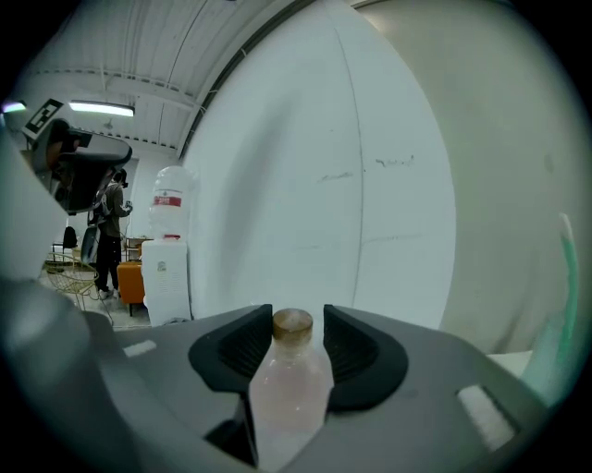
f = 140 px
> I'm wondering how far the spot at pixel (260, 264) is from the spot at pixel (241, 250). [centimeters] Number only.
7.8
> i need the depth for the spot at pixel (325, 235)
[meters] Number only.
0.179
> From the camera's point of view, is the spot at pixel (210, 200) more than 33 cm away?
yes
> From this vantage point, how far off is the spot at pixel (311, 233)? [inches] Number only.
7.6
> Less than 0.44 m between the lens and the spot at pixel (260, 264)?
yes
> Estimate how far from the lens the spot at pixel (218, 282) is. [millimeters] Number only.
415
